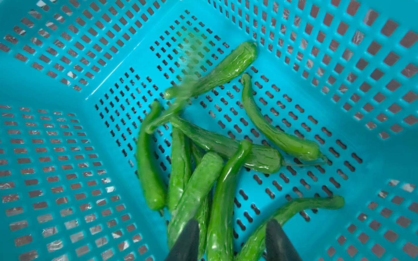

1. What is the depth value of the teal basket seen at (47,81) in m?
Approximately 0.246 m
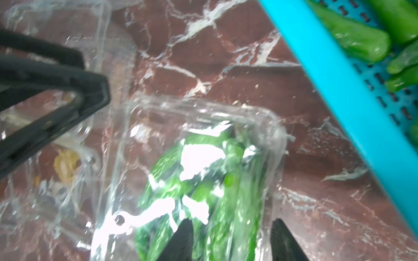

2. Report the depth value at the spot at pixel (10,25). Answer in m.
Approximately 0.389 m
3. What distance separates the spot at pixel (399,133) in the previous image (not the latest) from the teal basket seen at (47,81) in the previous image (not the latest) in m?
Approximately 0.346 m
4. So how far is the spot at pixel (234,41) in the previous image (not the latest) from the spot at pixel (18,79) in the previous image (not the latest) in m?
Approximately 0.234 m
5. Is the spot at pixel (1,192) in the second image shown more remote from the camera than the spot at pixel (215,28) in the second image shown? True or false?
True
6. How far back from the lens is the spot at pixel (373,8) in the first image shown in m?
Approximately 0.091 m
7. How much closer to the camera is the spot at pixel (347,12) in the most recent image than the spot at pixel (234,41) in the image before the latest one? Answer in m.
0.070 m
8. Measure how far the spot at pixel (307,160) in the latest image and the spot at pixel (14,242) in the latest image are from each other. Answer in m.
Approximately 0.423 m
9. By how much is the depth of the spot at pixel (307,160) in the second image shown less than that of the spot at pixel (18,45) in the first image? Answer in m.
0.054 m
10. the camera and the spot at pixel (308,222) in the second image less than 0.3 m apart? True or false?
True
